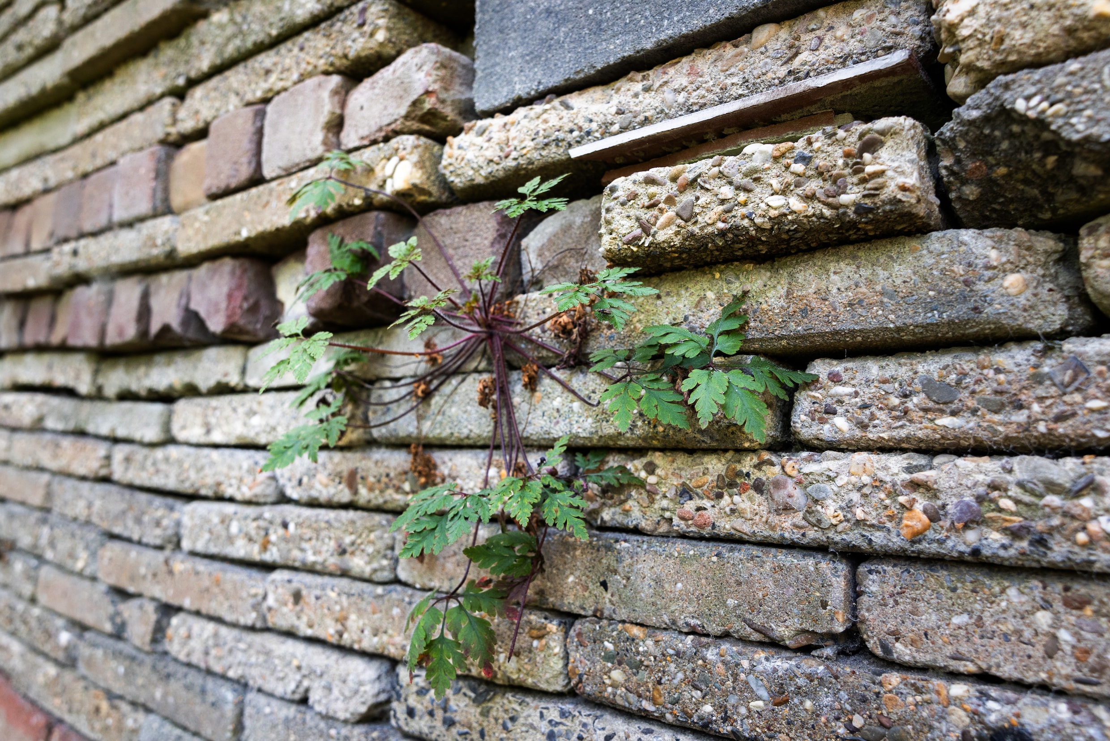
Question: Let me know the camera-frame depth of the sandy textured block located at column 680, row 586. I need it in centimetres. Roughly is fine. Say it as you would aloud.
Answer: Forty-two centimetres.

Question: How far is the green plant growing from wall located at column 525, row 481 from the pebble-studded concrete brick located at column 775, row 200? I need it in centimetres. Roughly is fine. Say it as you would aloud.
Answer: Nineteen centimetres.

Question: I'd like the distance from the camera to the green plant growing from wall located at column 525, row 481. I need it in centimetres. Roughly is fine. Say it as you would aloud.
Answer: Forty-two centimetres.

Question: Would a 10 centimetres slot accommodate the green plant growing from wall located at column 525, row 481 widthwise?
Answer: No.

